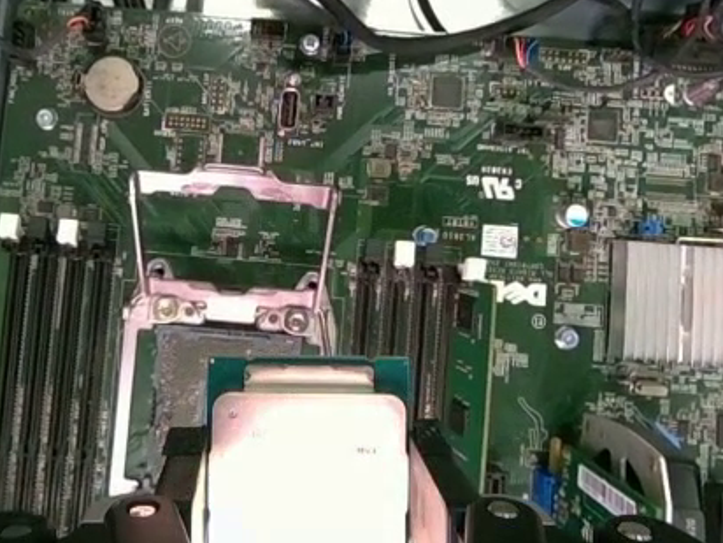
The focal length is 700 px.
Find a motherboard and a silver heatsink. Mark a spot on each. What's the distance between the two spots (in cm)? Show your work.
Motherboard: at (588, 267), depth ≈ 25.0 cm
Silver heatsink: at (678, 296), depth ≈ 23.9 cm
Offset in the image plane ≈ 2.8 cm
Depth offset = 25.0 − 23.9 = 1.1 cm
Straight-line distance = √(offset in the image plane² + depth offset²) = √(2.8² + 1.1²) = 3.0 cm
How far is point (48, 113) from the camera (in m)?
0.254
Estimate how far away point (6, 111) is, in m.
0.257
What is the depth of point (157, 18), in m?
0.260
